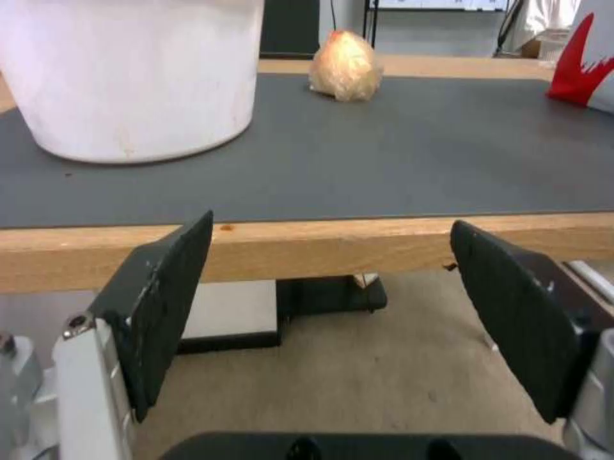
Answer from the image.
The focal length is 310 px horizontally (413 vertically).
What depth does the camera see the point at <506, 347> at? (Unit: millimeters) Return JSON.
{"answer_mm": 98}
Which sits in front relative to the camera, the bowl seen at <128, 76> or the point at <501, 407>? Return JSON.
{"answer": "bowl seen at <128, 76>"}
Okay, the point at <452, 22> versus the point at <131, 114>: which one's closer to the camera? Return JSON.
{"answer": "point at <131, 114>"}
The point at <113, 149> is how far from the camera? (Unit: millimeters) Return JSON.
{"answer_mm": 240}
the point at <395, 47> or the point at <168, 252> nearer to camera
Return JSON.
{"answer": "point at <168, 252>"}
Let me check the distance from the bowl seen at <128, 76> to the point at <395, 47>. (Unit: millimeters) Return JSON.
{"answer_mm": 3129}
